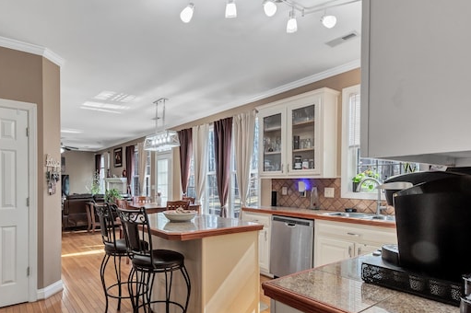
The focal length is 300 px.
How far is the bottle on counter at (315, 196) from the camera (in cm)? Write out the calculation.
Opposite edges: (315, 186), (314, 209)
Physical span: about 32.0 cm
Span in the image = sqrt((315 - 314)^2 + (209 - 186)^2) = 23 px
Distance from the camera = focal length * physical span / span in the image = 300 * 32.0 / 23 = 417.4 cm
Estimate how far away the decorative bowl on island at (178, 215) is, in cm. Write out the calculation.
Opposite edges: (163, 215), (197, 213)
Physical span: about 31.0 cm
Span in the image = sqrt((197 - 163)^2 + (215 - 213)^2) = 34 px
Distance from the camera = focal length * physical span / span in the image = 300 * 31.0 / 34 = 273.5 cm
